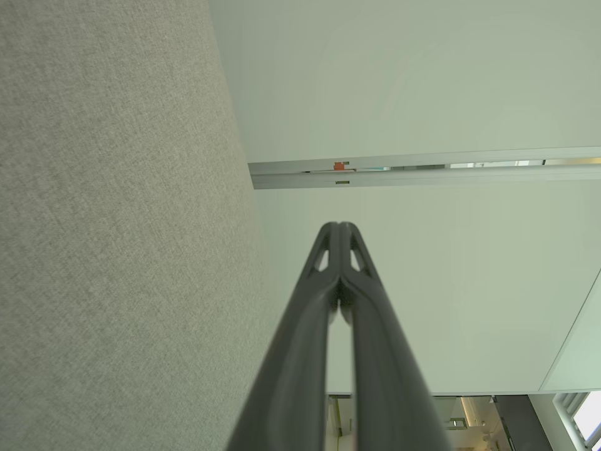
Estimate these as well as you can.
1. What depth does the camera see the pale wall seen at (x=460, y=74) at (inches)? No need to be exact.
23 in
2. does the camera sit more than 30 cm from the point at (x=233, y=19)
Yes
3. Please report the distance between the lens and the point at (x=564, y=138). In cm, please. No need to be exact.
62 cm
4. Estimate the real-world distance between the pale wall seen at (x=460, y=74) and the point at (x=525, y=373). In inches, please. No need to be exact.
45 in
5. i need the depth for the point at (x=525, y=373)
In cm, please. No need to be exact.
108 cm
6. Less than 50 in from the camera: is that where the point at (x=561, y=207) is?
Yes
